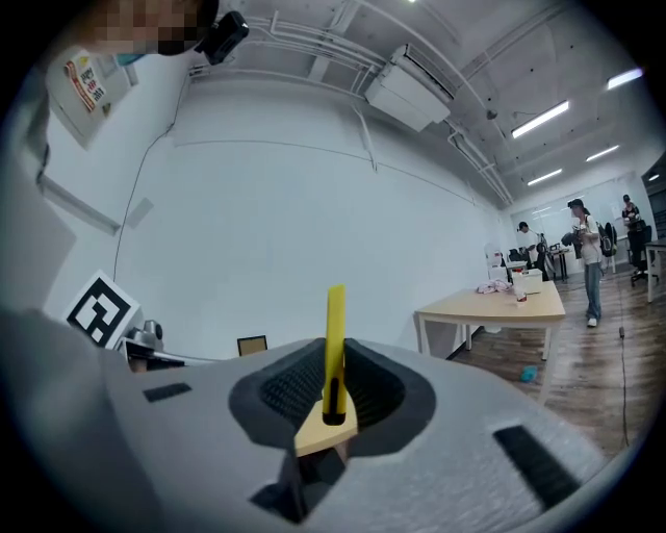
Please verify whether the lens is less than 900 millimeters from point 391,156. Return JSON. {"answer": false}
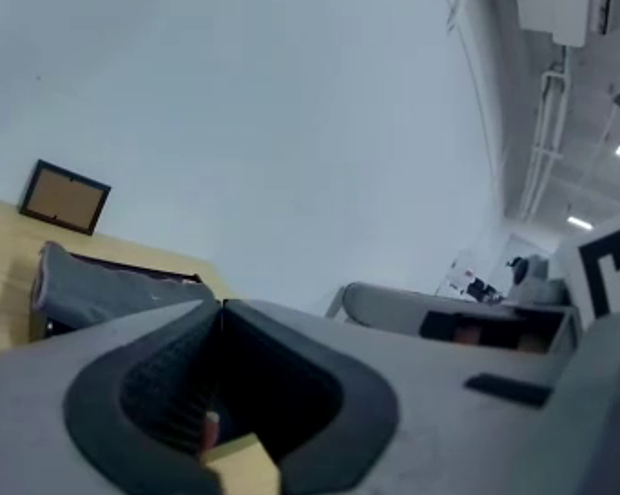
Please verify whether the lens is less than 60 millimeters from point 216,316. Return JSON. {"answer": false}
